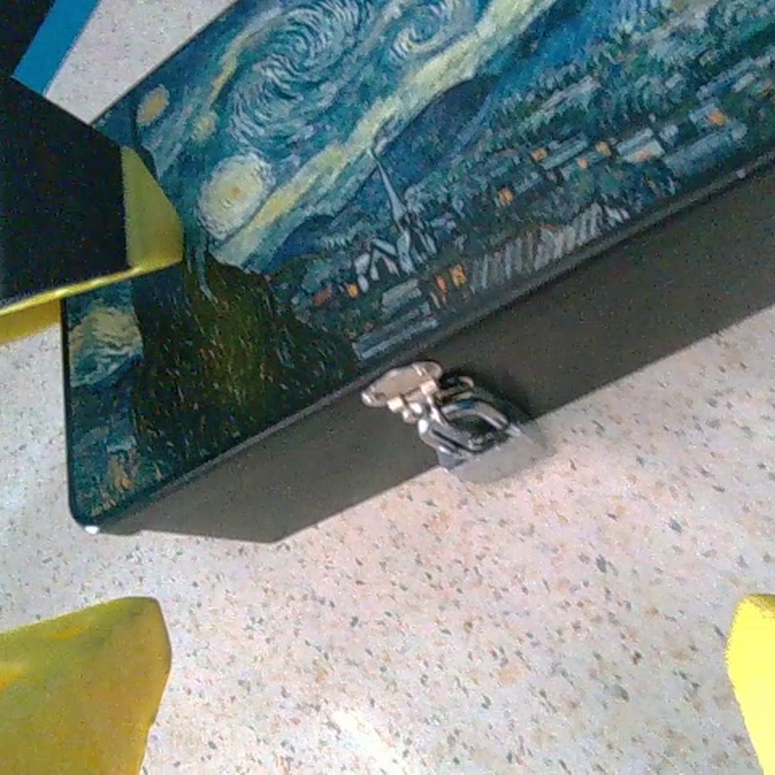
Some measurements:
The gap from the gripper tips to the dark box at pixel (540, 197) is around 11 cm.
